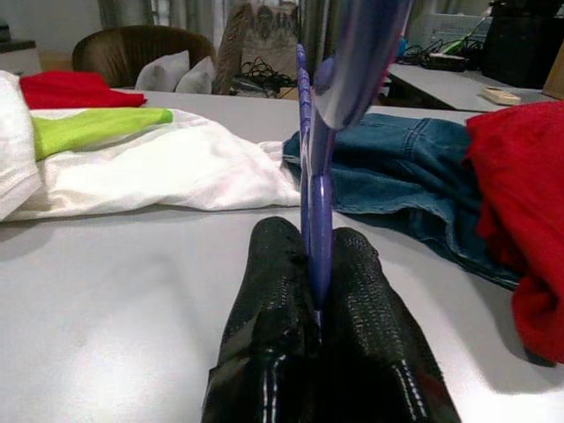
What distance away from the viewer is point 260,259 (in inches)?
2.86

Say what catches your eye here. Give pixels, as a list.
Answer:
- purple hanger (316, 175)

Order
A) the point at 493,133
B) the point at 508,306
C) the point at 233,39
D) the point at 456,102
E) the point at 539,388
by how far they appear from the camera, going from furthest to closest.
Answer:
the point at 233,39
the point at 456,102
the point at 493,133
the point at 508,306
the point at 539,388

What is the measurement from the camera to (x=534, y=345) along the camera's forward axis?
0.199 meters

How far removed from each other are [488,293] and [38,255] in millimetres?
320

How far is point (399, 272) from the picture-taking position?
0.267 m

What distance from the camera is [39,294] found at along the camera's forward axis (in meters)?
0.221

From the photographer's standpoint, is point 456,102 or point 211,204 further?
point 456,102

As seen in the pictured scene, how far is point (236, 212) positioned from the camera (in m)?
0.326

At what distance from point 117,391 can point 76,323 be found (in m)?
0.055

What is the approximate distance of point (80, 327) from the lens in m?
0.203

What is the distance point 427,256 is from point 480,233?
0.042 meters

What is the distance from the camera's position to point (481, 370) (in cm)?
19.8

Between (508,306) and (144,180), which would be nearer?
(508,306)

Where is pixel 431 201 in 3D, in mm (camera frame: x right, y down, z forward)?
(127, -8, 304)

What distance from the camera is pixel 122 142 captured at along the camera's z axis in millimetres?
387

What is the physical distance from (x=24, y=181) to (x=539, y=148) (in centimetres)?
38.4

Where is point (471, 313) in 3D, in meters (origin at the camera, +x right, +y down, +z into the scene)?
(0.125, 0.067, 0.235)
